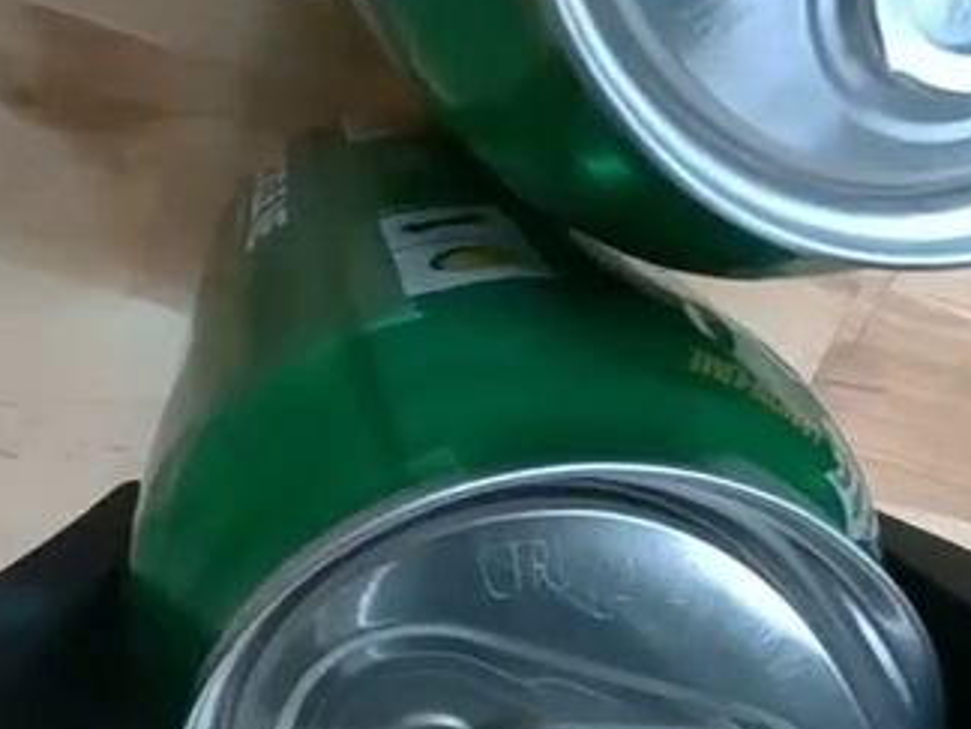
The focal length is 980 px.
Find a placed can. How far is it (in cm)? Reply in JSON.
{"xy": [534, 652], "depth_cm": 6.8}
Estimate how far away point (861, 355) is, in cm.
20.3
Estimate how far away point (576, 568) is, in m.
0.066
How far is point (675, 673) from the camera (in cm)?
6.8
